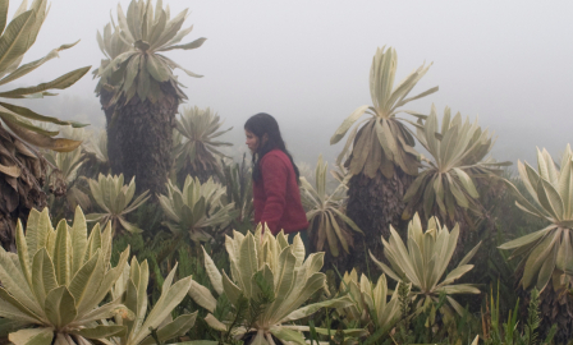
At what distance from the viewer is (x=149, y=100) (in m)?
6.39

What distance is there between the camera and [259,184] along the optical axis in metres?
5.12

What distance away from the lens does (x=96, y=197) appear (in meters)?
4.76

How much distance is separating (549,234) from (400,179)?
1.69 metres

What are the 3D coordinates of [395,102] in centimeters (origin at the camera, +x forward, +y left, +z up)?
(535, -107, 68)

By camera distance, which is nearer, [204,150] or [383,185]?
[383,185]

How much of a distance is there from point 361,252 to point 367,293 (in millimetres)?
2545

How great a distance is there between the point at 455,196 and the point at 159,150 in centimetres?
354

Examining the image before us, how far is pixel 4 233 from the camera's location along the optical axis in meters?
2.27

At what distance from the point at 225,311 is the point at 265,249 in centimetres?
33

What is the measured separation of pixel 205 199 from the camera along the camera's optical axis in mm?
5037

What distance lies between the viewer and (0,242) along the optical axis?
226 centimetres

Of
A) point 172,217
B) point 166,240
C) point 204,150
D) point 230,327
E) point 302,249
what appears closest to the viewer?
point 230,327

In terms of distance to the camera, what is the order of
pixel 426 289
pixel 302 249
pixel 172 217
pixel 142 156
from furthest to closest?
pixel 142 156
pixel 172 217
pixel 426 289
pixel 302 249

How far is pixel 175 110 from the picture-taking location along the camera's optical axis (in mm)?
6716

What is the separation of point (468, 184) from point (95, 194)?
3.46 meters

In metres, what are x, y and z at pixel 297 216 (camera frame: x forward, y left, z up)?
(4.97, -0.10, -0.42)

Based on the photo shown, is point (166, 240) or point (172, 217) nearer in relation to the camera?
point (166, 240)

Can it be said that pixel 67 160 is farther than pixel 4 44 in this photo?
Yes

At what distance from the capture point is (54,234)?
174cm

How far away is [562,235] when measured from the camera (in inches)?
153

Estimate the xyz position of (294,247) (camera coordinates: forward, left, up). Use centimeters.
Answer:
(241, -4, -34)

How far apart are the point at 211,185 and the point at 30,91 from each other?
10.4ft
